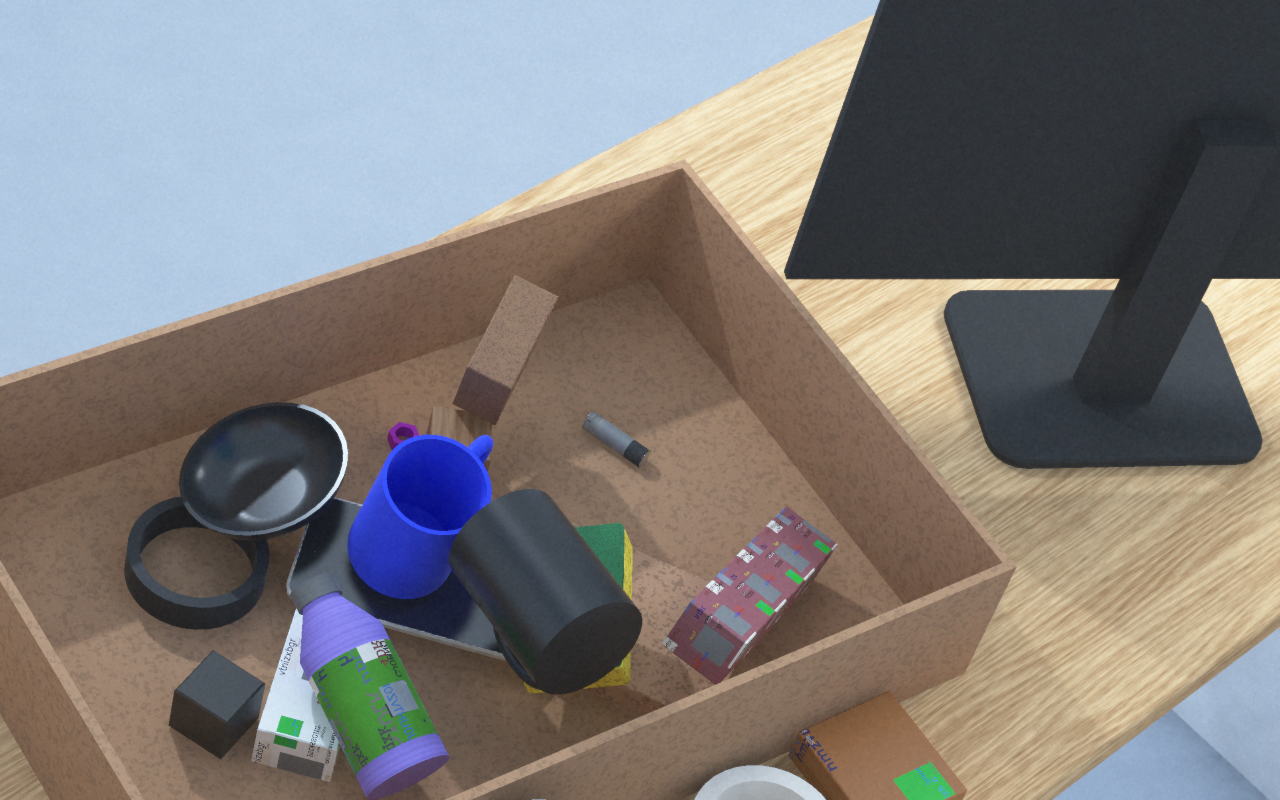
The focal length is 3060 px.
Prompt: What's the 3D distance the mug at pixel (x=544, y=593) to the battery at pixel (x=616, y=439)?
Response: About 0.32 m.

Prompt: From this vantage point, how far off is the battery at pixel (x=616, y=439)?
Response: 2.14 m from the camera.

Prompt: Which is at less depth: the mug at pixel (x=544, y=593) or point (x=763, y=289)?
Response: The mug at pixel (x=544, y=593), by the look of it.

